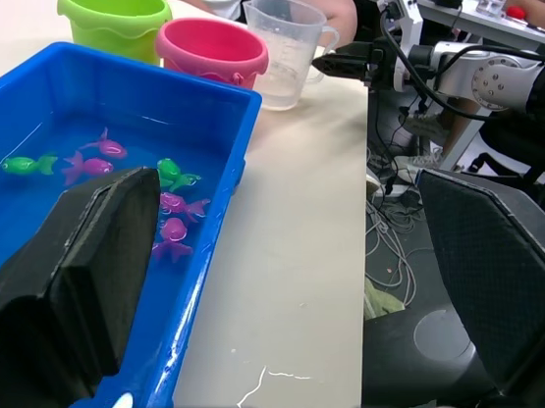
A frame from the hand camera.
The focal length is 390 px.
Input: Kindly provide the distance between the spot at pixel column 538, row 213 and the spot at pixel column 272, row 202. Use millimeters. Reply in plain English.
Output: A string stretched from the spot at pixel column 538, row 213 to the spot at pixel column 272, row 202 would measure 286mm.
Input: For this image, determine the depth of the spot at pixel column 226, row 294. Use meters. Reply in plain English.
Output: The spot at pixel column 226, row 294 appears at a camera distance of 0.266m.
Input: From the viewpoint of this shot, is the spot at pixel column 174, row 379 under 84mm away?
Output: No
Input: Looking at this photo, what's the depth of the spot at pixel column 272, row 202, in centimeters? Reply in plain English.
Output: Looking through the camera, the spot at pixel column 272, row 202 is about 35.1cm away.
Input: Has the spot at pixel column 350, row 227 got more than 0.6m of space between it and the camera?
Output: No
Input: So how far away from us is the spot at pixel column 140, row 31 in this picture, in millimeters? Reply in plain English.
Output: Measured from the camera, the spot at pixel column 140, row 31 is 371mm away.
